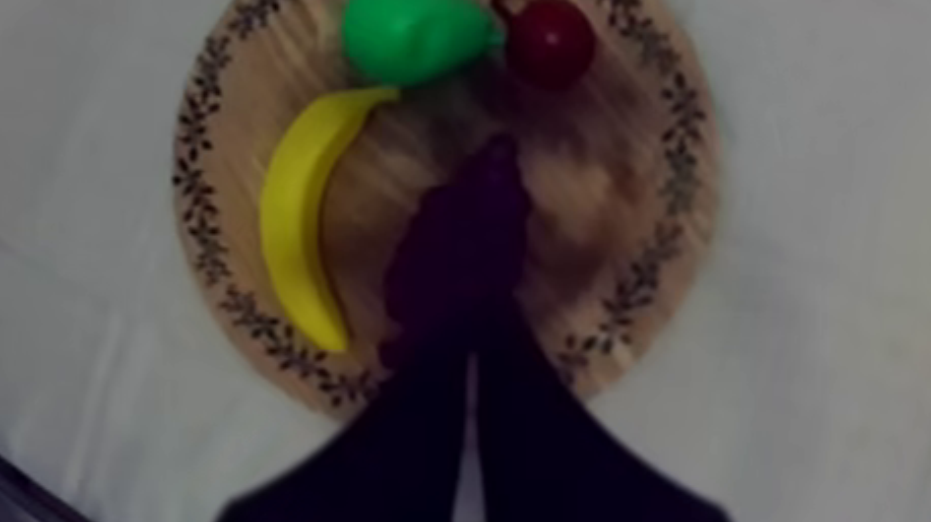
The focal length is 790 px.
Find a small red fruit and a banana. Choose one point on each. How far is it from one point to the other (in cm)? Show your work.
Small red fruit: pixel (547, 43), depth: about 38.9 cm
Banana: pixel (320, 135), depth: about 40.9 cm
Difference in the image plane: about 12.6 cm
Depth difference = 40.9 - 38.9 = 2.0 cm
Distance = sqrt(difference in the image plane^2 + depth difference^2) = sqrt(12.6^2 + 2.0^2) = 12.8 cm
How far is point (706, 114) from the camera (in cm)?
40.9
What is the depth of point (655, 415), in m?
0.404
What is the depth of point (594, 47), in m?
0.403
